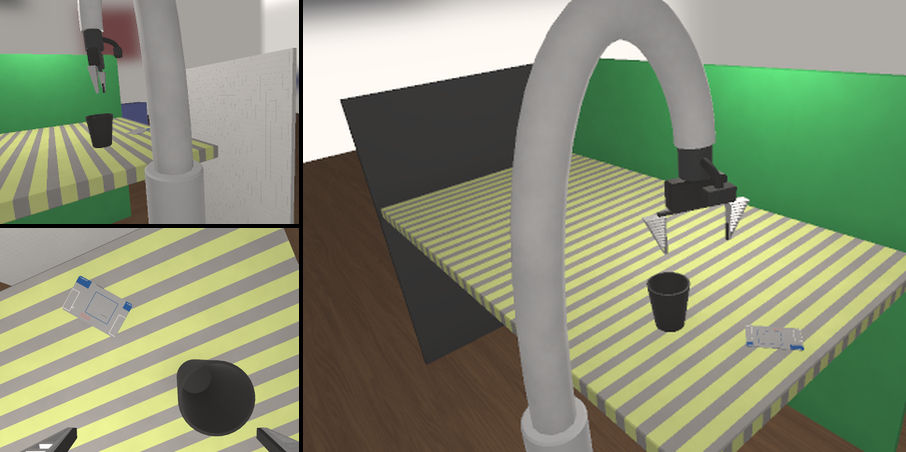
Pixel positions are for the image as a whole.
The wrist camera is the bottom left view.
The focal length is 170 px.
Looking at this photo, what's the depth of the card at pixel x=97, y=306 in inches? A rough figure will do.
9in.

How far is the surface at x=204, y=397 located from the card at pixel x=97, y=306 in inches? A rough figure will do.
8in.

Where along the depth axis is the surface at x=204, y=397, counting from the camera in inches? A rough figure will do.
9in.

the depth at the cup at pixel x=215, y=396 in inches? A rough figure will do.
8in.

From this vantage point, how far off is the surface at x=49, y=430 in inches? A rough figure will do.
10in.

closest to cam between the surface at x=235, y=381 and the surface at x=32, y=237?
The surface at x=235, y=381.

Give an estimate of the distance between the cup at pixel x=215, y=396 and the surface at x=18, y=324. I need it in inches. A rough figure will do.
11in.

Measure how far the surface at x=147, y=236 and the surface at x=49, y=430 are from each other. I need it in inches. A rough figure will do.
12in.

